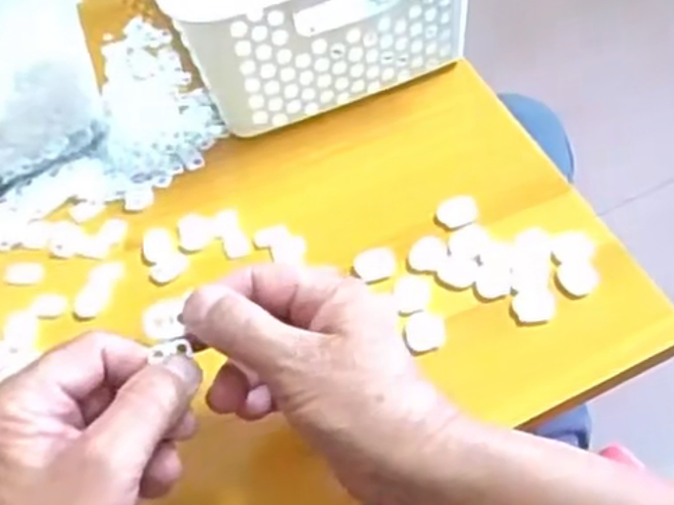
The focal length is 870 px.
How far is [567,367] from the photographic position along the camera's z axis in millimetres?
459

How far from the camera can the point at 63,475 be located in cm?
33.3

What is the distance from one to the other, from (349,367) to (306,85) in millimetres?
260

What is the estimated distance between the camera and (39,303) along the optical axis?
524 millimetres

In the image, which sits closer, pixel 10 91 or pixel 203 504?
pixel 203 504

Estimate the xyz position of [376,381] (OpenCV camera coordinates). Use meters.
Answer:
(0.016, 0.052, 0.352)

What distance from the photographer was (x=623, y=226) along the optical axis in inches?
46.88

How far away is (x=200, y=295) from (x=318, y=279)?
51mm

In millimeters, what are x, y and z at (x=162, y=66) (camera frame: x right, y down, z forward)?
(-125, -136, 650)

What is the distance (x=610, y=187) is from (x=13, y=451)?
40.34 inches

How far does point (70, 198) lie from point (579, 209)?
0.318 metres

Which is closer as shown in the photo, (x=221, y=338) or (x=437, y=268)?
(x=221, y=338)

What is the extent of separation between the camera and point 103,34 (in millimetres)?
675

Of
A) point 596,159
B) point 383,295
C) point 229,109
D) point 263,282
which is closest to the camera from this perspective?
point 263,282

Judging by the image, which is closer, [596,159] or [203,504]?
[203,504]

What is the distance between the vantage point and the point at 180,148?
0.587 meters

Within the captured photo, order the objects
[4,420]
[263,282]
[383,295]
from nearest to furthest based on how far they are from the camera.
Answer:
[4,420] < [263,282] < [383,295]

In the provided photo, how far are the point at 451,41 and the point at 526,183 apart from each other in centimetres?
12.4

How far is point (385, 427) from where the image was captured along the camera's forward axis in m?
0.347

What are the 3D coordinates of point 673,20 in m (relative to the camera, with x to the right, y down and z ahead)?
(0.584, -0.405, 1.430)

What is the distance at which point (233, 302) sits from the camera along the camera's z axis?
37.5 cm

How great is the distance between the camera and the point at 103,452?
334 millimetres

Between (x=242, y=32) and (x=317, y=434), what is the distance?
0.260m
